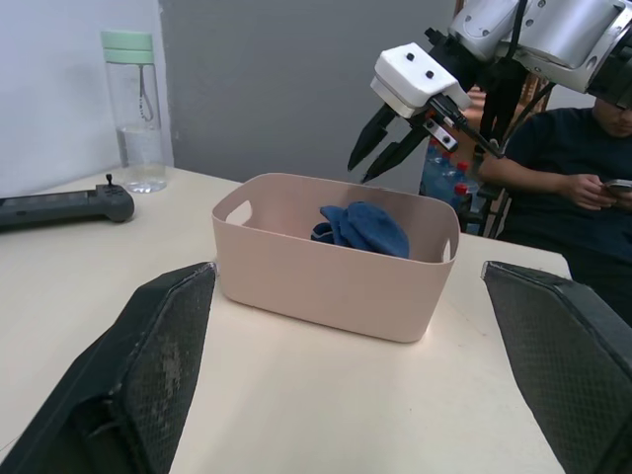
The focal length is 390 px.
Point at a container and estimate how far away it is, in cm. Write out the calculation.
Location: (376, 295)
Endpoints: (214, 226), (447, 277)
Span in the image = sqrt((447 - 214)^2 + (277 - 226)^2) = 239 px
True span: about 21.1 cm
Depth = focal length * true span / span in the image = 390 * 21.1 / 239 = 34.4 cm
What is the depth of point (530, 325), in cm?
8.0
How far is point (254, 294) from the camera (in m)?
0.386
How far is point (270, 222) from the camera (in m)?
0.502
